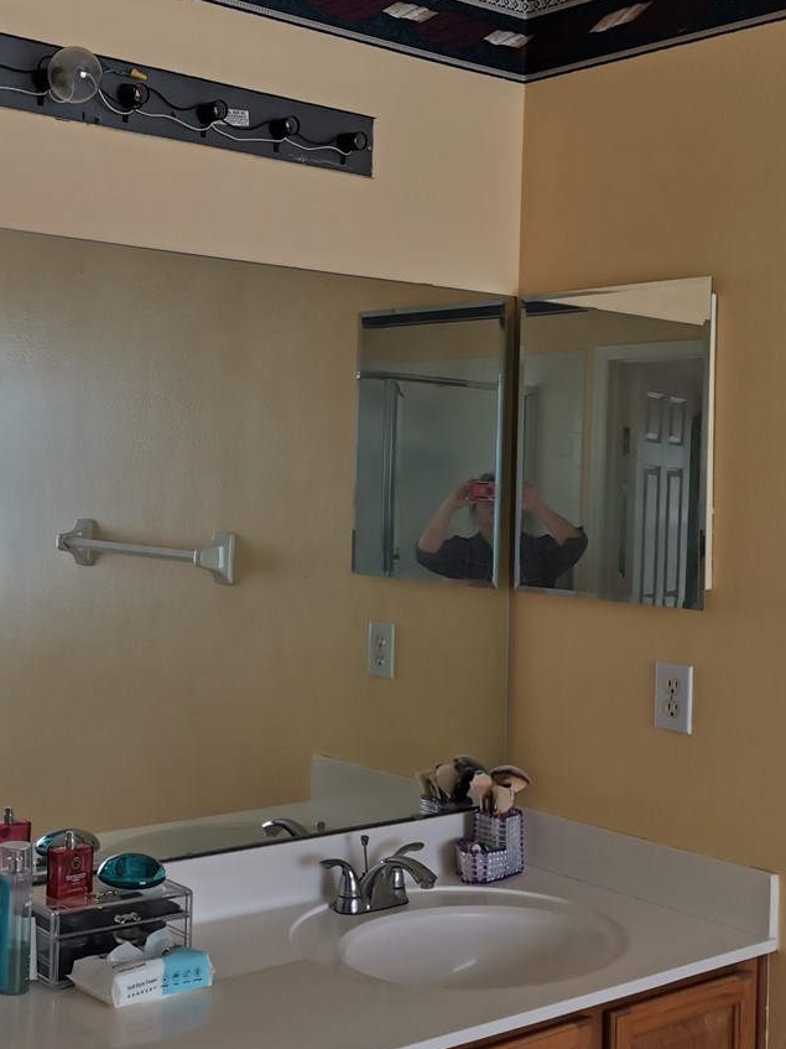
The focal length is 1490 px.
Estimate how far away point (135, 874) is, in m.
2.18
